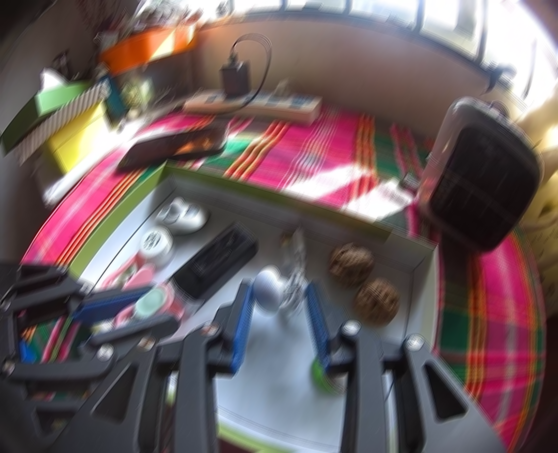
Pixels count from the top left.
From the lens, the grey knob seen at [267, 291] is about 10.6 centimetres away.
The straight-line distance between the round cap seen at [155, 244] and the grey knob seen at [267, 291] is 9.2 centimetres.
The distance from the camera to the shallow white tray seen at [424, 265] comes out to 12.7 centimetres.
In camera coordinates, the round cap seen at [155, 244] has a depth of 13.9 centimetres.
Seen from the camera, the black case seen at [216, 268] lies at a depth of 12.8 centimetres.
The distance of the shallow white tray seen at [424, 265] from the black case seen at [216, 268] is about 14.3 centimetres.
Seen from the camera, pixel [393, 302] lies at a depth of 11.1 centimetres.
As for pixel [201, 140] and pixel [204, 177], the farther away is pixel [201, 140].
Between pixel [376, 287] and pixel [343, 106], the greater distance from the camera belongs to pixel [343, 106].
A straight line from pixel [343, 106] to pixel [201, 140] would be 30.6 centimetres long.
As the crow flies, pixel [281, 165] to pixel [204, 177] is 9.1 centimetres.
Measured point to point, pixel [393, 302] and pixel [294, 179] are 14.8 centimetres apart.
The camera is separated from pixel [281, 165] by 22.6 centimetres.
